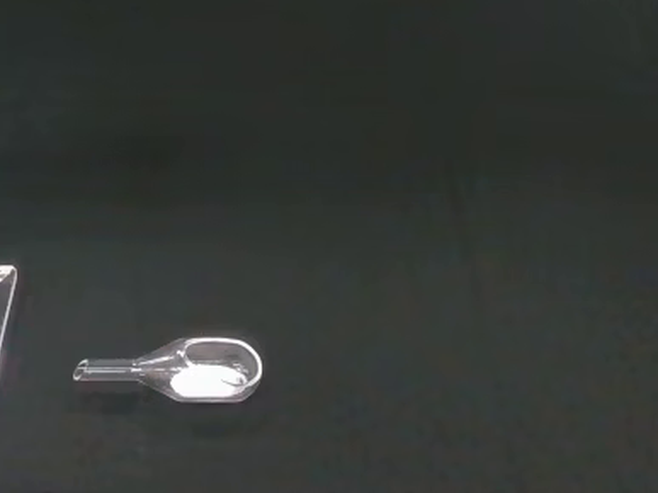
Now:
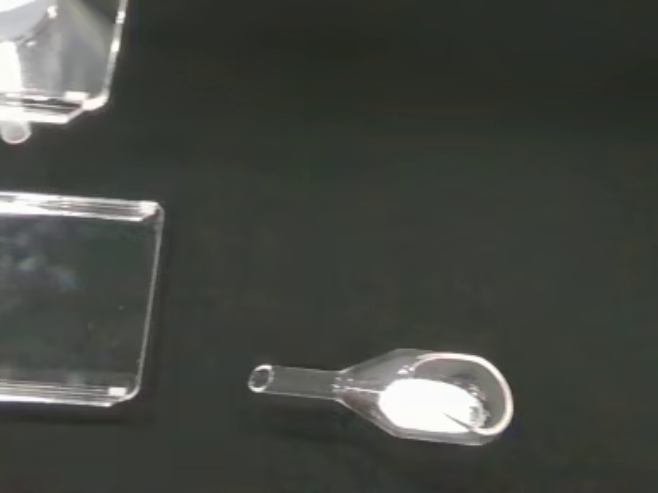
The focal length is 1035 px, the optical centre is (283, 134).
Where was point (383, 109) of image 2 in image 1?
[186, 194]
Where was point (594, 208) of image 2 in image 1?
[337, 246]
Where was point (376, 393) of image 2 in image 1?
[164, 371]
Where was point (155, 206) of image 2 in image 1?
[11, 268]
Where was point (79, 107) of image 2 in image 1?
out of view
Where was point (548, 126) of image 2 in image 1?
[308, 196]
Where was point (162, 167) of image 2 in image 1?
[18, 244]
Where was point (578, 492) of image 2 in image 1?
[311, 427]
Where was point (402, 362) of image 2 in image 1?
[183, 346]
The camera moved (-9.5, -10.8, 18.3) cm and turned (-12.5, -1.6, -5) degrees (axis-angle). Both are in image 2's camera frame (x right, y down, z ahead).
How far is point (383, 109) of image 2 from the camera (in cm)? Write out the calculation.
In image 1: (186, 194)
Lens distortion: small
Corrected for the turn = (186, 194) rotated by (12.5, 1.6, 5) degrees = (219, -40)
Disparity in x = 219 − 383 = -164 px
Pixels from centre = 219 − 283 = -64 px
Depth = (focal length × move right − pixels from centre × move ahead) ÷ disparity = (1035 × (-9.5) − (-64) × 18.3) ÷ (-164) = (-9832.5 − (-1171.2)) ÷ (-164) = -8661.3 ÷ (-164) = 52.8 cm
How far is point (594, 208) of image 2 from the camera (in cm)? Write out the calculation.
In image 1: (337, 246)
Lens distortion: small
Corrected for the turn = (337, 246) rotated by (12.5, 1.6, 5) degrees = (366, 25)
Disparity in x = 366 − 594 = -228 px
Pixels from centre = 366 − 283 = 83 px
Depth = (focal length × move right − pixels from centre × move ahead) ÷ disparity = (1035 × (-9.5) − 83 × 18.3) ÷ (-228) = (-9832.5 − 1518.9) ÷ (-228) = -11351.4 ÷ (-228) = 49.8 cm
